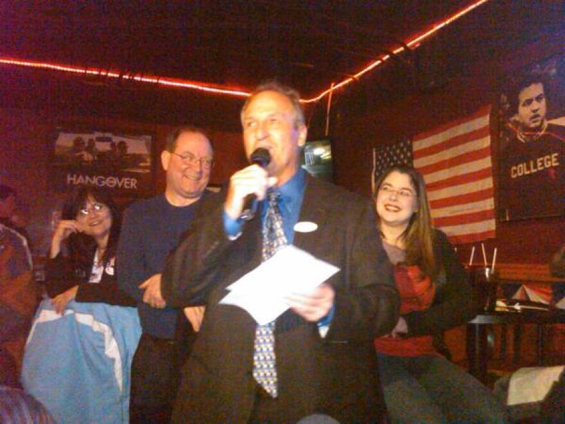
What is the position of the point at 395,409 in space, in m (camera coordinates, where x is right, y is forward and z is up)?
(0.45, 1.91, -0.78)

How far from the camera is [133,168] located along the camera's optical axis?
6.63 meters

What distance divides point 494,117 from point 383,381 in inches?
120

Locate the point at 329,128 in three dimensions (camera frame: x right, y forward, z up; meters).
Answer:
(0.67, 6.89, 1.19)

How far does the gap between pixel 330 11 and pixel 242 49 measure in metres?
1.20

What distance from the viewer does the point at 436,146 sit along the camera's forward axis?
4.88 metres

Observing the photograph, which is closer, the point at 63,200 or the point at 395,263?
the point at 395,263

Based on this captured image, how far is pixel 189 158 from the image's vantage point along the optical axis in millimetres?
2340

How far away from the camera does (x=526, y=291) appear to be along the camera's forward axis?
3908 mm

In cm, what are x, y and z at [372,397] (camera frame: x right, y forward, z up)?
(26, 137, -53)

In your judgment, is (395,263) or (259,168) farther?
(395,263)

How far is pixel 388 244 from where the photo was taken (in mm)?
2492

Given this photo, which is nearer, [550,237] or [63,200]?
[550,237]

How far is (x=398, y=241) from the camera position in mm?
2514

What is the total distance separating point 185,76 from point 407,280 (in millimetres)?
4877

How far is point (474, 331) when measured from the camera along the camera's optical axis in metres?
2.35

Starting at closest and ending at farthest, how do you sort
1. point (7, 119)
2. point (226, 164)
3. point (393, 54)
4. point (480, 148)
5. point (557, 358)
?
point (557, 358) < point (480, 148) < point (393, 54) < point (7, 119) < point (226, 164)

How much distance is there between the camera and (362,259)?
1.38 meters

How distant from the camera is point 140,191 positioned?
21.9 feet

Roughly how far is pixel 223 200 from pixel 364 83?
487 centimetres

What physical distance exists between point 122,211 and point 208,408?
1.85 meters

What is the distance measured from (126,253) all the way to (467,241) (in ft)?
10.8

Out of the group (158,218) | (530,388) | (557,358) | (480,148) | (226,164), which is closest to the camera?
(530,388)
